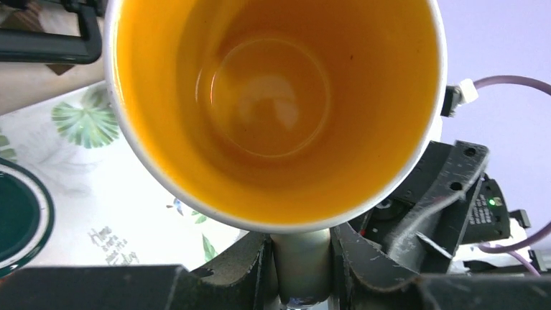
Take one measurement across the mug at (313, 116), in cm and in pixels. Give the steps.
Actual size ≈ 8.4 cm
Edge pixels: (118, 116), (434, 116)
Apparent size = 434 − 118 = 316 px
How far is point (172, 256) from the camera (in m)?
0.400
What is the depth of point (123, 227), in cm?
35.1
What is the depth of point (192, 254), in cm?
43.0
